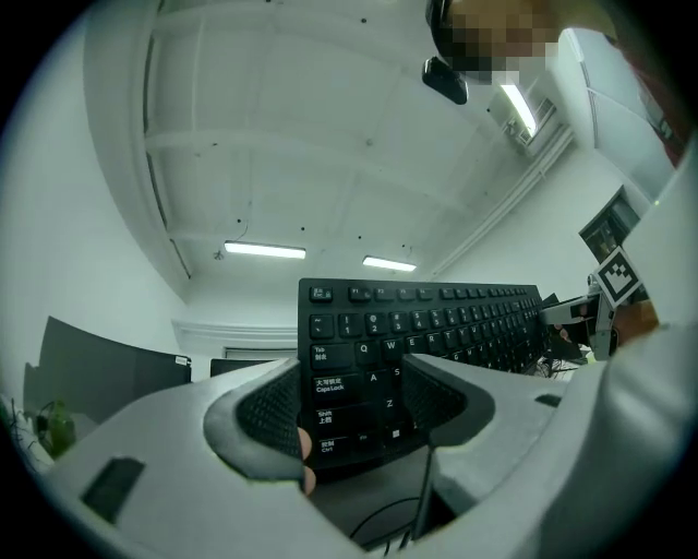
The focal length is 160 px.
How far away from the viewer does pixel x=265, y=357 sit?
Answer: 2.87 metres
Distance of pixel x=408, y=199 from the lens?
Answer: 2.58 metres
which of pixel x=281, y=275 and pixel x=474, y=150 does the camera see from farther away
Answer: Pixel x=281, y=275
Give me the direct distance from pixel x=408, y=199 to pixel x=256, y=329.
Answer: 3.53 metres
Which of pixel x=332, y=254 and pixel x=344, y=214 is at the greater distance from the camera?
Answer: Pixel x=332, y=254
